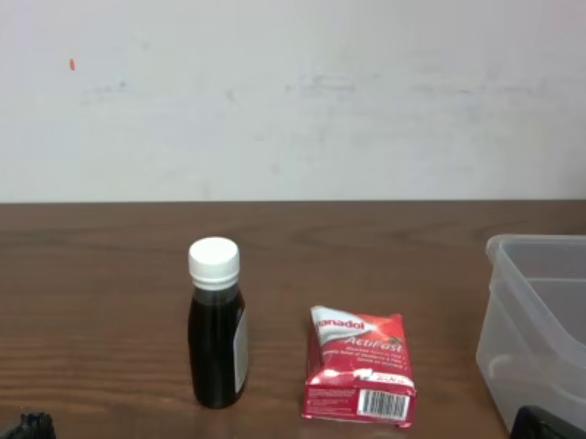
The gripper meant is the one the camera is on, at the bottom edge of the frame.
Where's the bottle relative to the claw, left or right?
(A) right (B) left
B
Tell me how much farther the gripper must advance to line up with the container located at x=583, y=288.
(A) 20.0 centimeters (B) 9.8 centimeters (C) 82.9 centimeters (D) 40.7 centimeters
A
Do you need to move left to be aligned with the container located at x=583, y=288?
(A) Yes (B) No
B
If the end effector travels 8.1 centimeters straight along where it's pointed, does it stop short of the bottle?
(A) No (B) Yes
B
